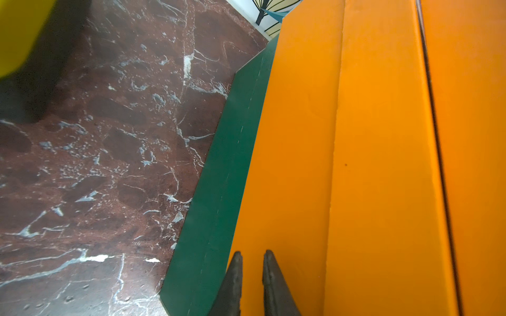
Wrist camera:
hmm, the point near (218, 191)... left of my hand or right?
left

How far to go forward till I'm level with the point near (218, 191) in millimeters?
approx. 98 millimeters

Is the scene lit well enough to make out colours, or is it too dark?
Lit well enough

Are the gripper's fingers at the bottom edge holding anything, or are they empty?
Empty

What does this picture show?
A close view of a large orange object with a dark green side, next to a dark reddish-brown marbled surface with white veins, with dark gripper fingertips at the bottom edge.

